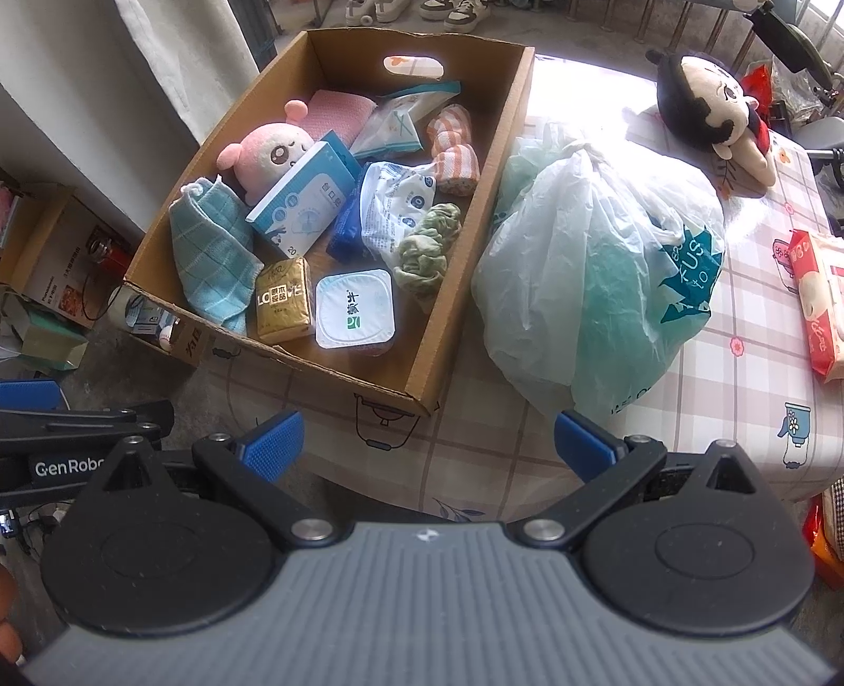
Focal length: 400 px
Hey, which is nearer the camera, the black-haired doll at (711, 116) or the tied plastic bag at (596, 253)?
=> tied plastic bag
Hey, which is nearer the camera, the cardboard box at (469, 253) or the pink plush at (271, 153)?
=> cardboard box
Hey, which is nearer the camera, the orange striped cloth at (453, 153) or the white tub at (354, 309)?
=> white tub
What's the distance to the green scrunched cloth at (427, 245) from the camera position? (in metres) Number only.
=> 0.319
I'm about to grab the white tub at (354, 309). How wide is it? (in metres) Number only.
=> 0.064
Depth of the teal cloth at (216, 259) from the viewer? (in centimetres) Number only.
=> 34.0
